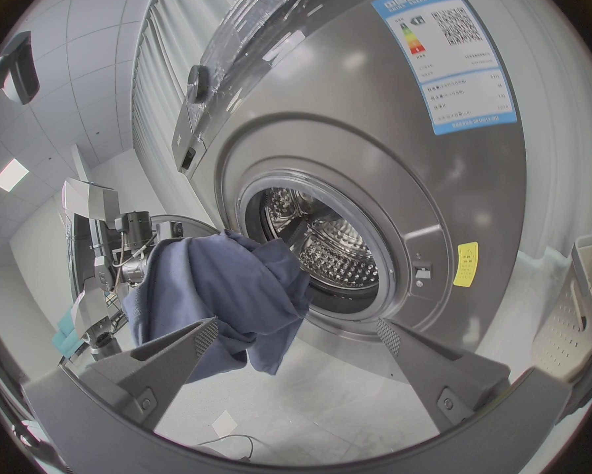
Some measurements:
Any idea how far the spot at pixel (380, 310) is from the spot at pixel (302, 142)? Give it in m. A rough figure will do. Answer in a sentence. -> In the real scene, the spot at pixel (380, 310) and the spot at pixel (302, 142) are separated by 0.26m, point to point.
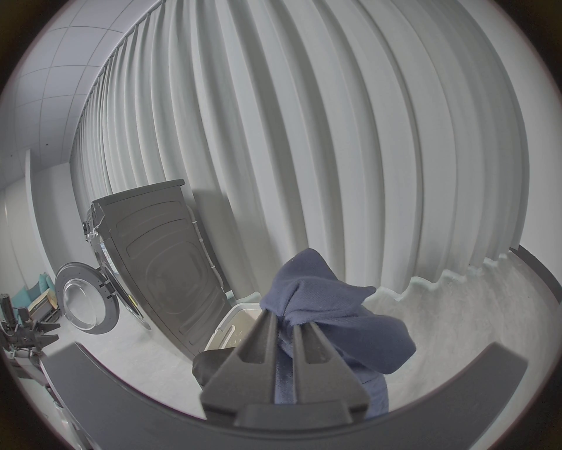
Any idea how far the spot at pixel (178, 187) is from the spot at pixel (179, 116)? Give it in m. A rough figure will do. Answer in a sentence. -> In the real scene, the spot at pixel (178, 187) and the spot at pixel (179, 116) are separated by 0.42m, point to point.
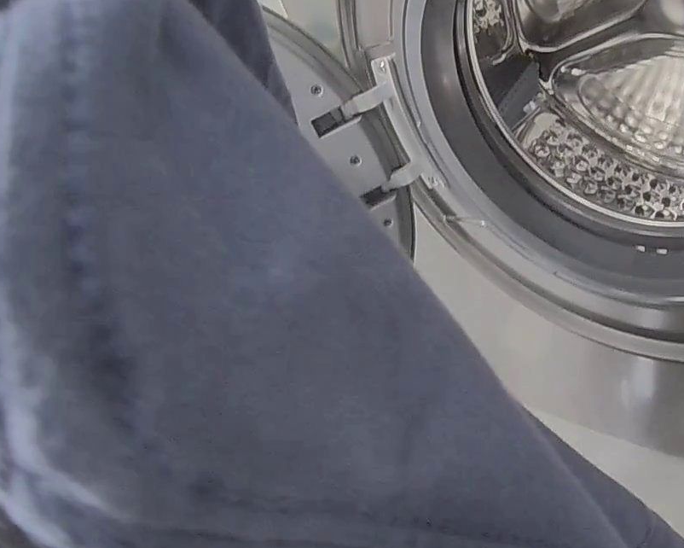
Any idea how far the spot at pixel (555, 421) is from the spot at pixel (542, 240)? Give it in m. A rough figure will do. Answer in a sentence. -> In the real scene, the spot at pixel (555, 421) and the spot at pixel (542, 240) are separated by 0.35m, point to point.
